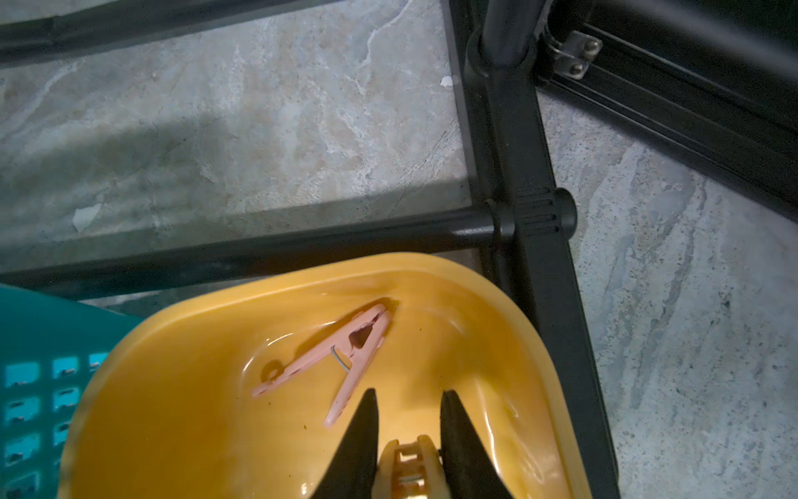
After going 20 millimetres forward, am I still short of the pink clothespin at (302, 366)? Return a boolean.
True

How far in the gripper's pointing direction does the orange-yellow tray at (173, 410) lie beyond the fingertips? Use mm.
16 millimetres.

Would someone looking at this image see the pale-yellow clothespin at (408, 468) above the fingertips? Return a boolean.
False.

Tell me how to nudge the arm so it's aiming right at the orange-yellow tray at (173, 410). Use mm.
Left 103 millimetres, then down 27 millimetres.

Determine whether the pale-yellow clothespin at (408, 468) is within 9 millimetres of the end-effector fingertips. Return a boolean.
False

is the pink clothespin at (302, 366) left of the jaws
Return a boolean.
True

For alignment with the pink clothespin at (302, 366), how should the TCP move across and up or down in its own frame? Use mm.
Left 55 millimetres, then down 28 millimetres.

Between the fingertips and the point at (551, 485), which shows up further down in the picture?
The point at (551, 485).

